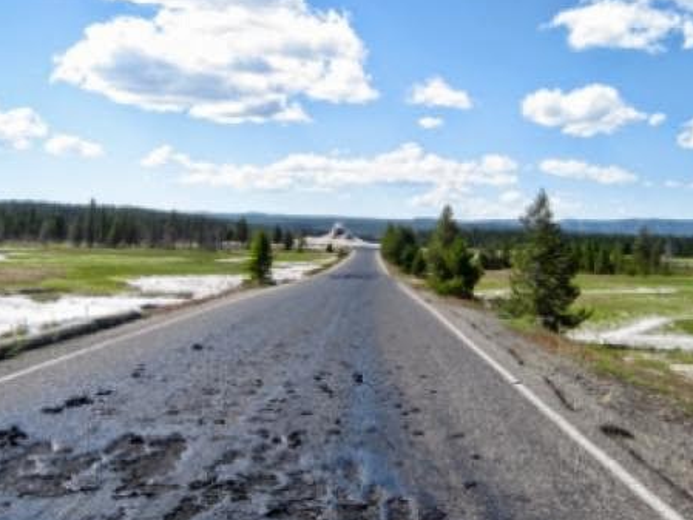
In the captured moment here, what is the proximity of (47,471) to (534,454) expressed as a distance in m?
3.86

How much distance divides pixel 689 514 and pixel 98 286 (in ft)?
172

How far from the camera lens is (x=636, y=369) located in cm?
1363

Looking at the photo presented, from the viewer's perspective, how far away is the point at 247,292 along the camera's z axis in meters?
36.3

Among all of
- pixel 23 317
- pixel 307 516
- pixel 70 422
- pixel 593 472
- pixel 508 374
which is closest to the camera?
pixel 307 516

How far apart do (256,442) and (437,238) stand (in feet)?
188

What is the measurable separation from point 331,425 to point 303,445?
0.87 metres

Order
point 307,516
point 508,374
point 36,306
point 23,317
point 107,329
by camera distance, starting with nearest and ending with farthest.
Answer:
point 307,516
point 508,374
point 107,329
point 23,317
point 36,306

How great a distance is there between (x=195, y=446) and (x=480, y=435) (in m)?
2.59

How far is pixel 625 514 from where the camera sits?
15.7ft

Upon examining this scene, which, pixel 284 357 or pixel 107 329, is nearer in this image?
pixel 284 357

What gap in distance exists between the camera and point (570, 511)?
189 inches

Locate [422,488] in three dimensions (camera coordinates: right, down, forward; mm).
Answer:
(534, 1615, 5181)

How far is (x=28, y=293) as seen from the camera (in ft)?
142

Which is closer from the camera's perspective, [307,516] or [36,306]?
[307,516]

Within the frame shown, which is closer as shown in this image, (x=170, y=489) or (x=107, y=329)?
(x=170, y=489)

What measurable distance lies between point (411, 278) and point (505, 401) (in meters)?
60.1

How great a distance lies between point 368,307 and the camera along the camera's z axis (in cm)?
2502

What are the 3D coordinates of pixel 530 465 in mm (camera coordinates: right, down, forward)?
(1462, 1635, 5842)

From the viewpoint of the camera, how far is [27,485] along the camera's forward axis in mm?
4979

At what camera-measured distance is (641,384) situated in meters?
10.9

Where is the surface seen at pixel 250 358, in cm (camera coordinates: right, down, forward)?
(-152, 157, 1161)

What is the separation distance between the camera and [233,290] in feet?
124
